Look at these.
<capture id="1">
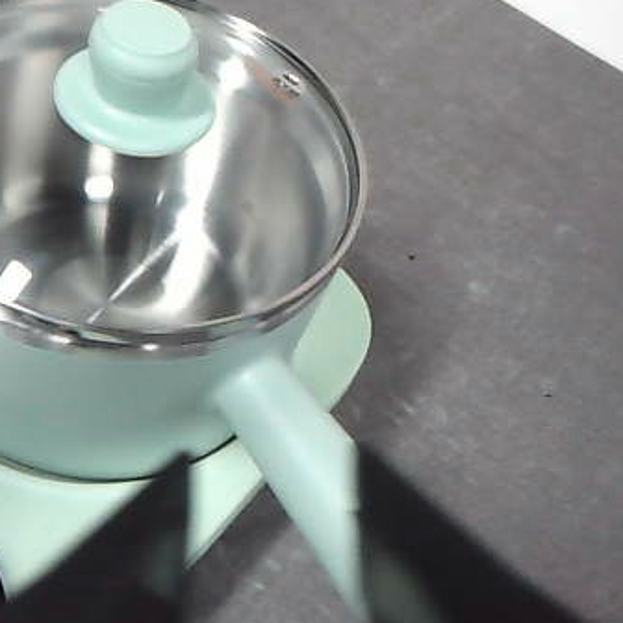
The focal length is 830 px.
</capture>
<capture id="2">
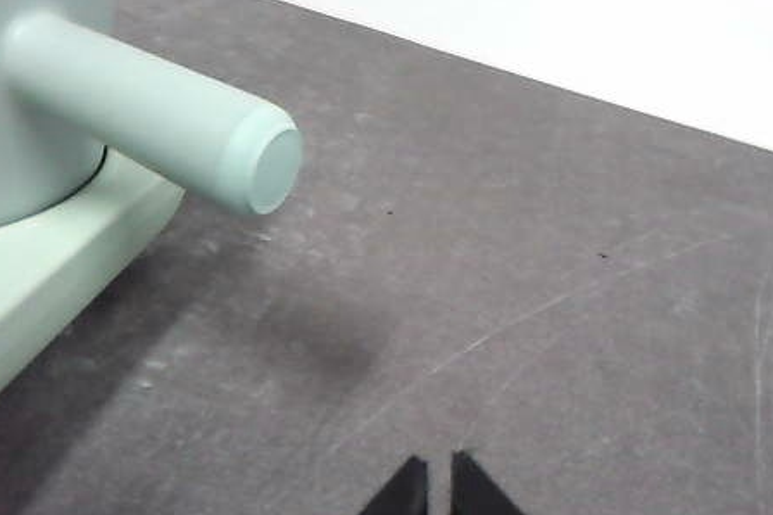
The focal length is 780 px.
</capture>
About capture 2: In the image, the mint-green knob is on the left.
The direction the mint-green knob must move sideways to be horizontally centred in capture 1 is right.
